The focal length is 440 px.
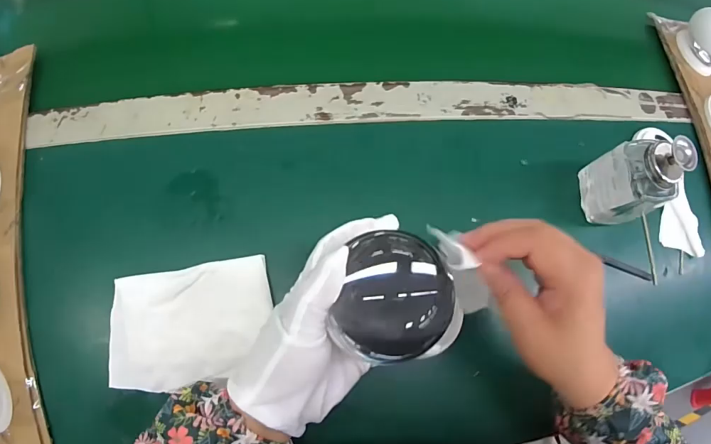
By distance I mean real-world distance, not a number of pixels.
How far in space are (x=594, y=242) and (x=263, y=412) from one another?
1.101 ft

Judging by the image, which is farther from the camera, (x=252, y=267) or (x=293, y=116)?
(x=293, y=116)

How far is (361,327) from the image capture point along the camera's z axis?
23.4cm

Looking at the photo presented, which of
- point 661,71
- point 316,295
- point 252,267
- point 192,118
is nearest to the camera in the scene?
point 316,295

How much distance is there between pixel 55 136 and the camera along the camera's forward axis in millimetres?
358

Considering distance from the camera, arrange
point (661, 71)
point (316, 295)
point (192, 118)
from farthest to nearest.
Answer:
1. point (661, 71)
2. point (192, 118)
3. point (316, 295)

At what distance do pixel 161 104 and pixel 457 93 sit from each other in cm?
28.3

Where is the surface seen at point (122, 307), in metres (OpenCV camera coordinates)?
(-0.194, 0.075, 0.325)

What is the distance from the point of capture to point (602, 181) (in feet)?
1.130

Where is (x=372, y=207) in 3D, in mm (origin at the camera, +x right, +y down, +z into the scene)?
(15, -12, 371)

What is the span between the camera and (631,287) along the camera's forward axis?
375 millimetres

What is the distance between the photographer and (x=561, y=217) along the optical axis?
1.265 feet

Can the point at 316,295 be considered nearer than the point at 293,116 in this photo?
Yes

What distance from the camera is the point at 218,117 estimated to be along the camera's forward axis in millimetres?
375

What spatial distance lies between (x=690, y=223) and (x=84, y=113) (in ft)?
2.165

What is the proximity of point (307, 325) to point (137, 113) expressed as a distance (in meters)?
0.276

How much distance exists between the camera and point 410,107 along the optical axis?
39.1 cm

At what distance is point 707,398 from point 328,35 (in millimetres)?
1764

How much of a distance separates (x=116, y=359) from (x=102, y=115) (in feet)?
0.745

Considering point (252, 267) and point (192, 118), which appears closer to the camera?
point (252, 267)

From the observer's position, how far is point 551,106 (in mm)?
408

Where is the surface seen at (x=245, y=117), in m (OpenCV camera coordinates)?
(-0.099, -0.092, 0.376)

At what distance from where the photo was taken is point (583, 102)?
0.411 m
